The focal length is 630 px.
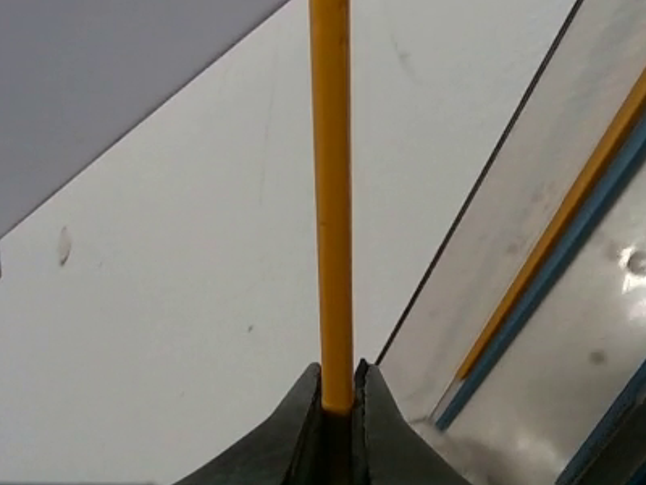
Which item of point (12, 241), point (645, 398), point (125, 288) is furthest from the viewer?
point (12, 241)

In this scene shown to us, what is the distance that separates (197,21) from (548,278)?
0.249 m

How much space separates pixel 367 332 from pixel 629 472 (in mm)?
136

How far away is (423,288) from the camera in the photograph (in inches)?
11.24

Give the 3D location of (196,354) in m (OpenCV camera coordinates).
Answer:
(-0.082, 0.074, 0.416)

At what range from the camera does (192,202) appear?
42.4cm

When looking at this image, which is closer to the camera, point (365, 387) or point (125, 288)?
point (365, 387)

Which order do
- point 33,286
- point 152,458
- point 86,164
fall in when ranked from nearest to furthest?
point 152,458 < point 86,164 < point 33,286

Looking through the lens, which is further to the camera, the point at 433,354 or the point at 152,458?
the point at 152,458

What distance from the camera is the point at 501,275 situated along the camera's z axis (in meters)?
0.255

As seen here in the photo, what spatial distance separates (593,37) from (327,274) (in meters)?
0.185

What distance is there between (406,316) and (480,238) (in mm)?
52

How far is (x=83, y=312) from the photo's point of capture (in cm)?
53.8

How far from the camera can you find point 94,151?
0.518 metres

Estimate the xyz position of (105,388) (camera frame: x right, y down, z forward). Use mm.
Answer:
(-172, 117, 506)

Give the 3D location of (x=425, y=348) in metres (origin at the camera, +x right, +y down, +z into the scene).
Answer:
(0.047, 0.048, 0.282)

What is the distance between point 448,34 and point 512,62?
37 mm

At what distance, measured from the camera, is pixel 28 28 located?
14.36 inches

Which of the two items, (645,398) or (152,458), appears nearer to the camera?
(645,398)

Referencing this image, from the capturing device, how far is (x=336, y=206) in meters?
0.097

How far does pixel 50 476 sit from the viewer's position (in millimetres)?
579

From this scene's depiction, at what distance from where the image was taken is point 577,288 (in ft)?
0.763

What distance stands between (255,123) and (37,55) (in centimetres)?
13.2
